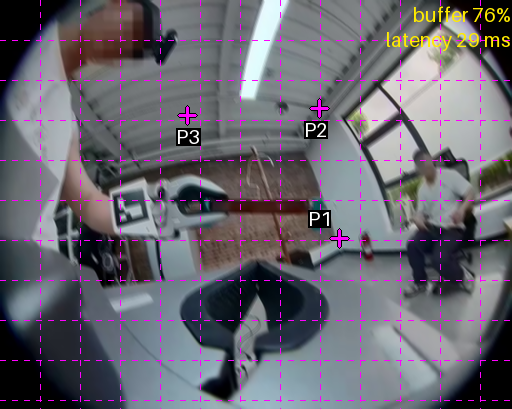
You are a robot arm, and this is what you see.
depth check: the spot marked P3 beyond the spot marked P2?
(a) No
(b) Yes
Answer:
(a) No
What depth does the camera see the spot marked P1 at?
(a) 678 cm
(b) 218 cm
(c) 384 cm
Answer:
(b) 218 cm
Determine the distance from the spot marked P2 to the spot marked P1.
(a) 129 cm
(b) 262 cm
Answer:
(b) 262 cm
